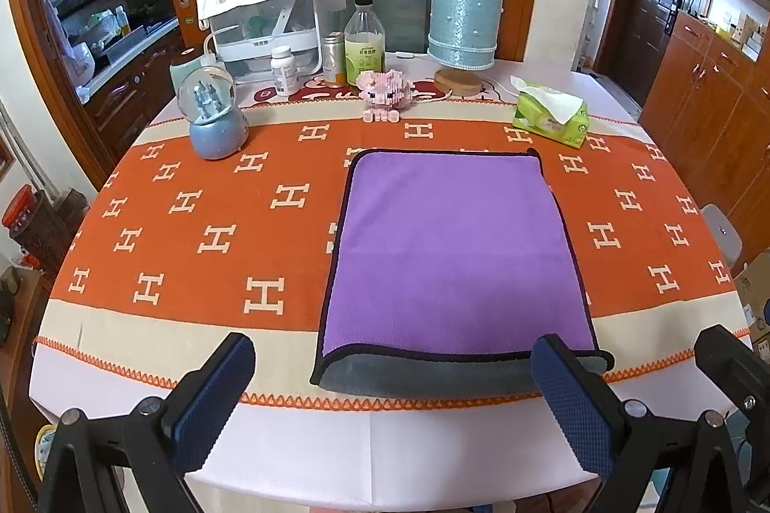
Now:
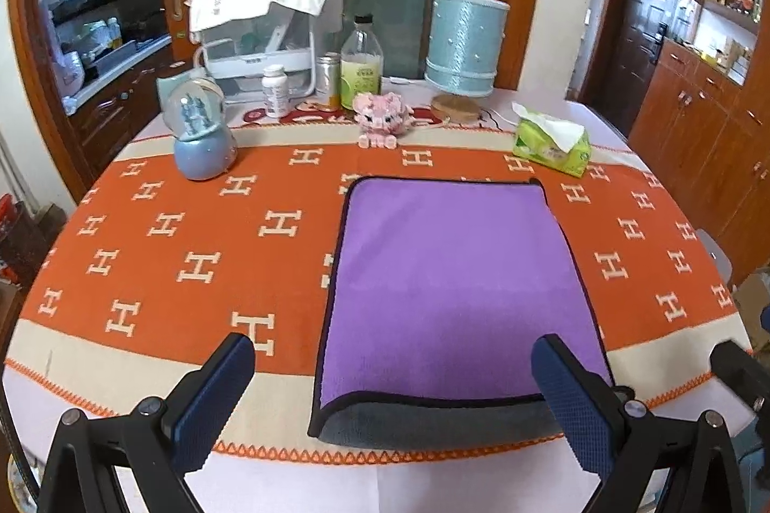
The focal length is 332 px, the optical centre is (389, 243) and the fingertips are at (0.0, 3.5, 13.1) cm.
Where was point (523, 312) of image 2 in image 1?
[515, 276]
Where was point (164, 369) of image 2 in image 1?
[187, 331]
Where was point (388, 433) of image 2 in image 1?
[381, 382]
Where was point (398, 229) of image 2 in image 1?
[397, 198]
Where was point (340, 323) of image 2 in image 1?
[342, 284]
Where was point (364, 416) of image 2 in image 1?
[359, 366]
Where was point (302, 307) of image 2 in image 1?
[308, 271]
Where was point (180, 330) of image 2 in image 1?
[200, 296]
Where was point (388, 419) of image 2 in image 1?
[381, 369]
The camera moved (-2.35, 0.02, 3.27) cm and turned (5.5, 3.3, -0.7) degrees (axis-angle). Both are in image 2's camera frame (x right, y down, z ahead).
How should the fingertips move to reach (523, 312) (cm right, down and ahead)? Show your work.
Match in image 1: (515, 276)
Lens distortion: too large to triangulate
Depth by eye ≈ 31.8 cm
Right of the camera ≈ 13.9 cm
Down from the camera ≈ 7.2 cm
From the fingertips = (right, down, depth) − fingertips = (13.9, 7.2, 31.8) − (0.0, 3.5, 13.1) = (13.9, 3.7, 18.7) cm
Between the fingers? no
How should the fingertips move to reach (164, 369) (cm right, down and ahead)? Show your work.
Match in image 1: (187, 331)
Lens distortion: too large to triangulate
Depth by eye ≈ 25.1 cm
Right of the camera ≈ -22.0 cm
Down from the camera ≈ 12.4 cm
From the fingertips = (right, down, depth) − fingertips = (-22.0, 12.4, 25.1) − (0.0, 3.5, 13.1) = (-22.0, 8.9, 12.0) cm
Between the fingers? no
